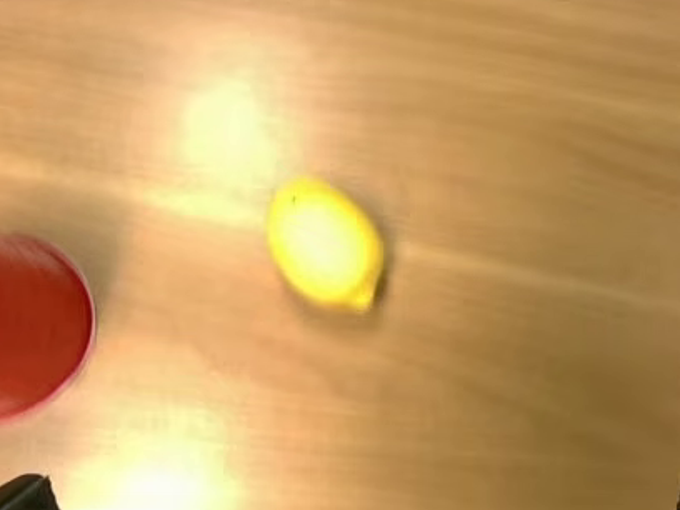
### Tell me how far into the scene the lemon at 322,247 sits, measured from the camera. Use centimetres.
29.7 centimetres

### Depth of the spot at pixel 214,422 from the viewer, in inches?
12.6 inches

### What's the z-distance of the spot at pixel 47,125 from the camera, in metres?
0.355 metres

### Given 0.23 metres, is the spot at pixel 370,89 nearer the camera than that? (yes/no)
no

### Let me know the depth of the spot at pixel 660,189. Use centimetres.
35.0 centimetres

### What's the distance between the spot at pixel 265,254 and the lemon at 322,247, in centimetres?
5.3 centimetres

